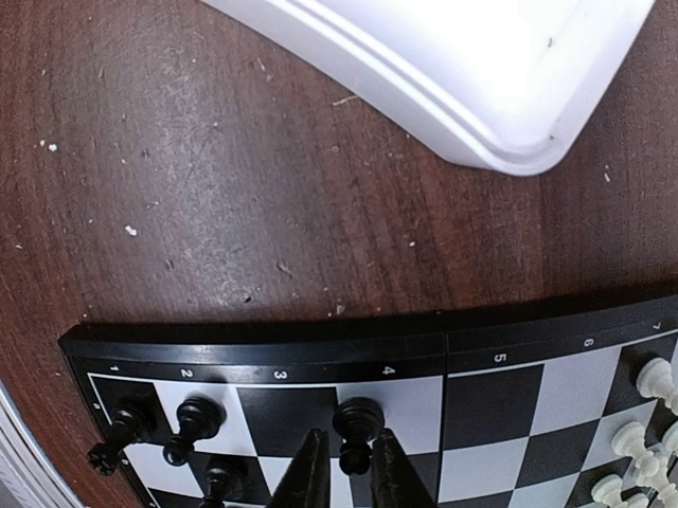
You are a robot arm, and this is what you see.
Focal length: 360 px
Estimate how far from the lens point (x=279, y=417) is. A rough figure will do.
0.11 metres
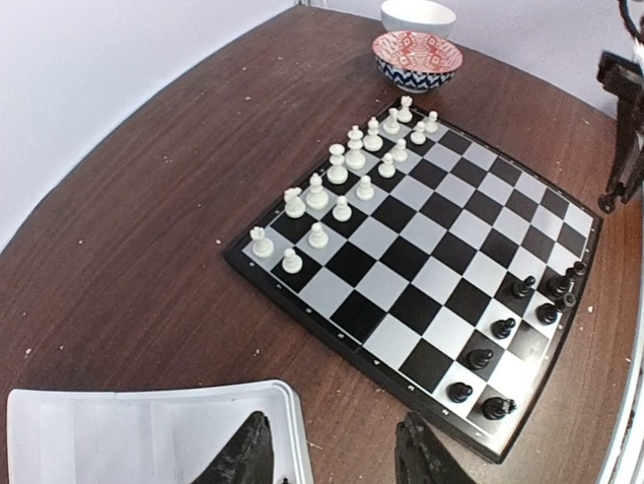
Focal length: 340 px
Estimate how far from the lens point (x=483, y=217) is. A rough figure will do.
0.29 metres
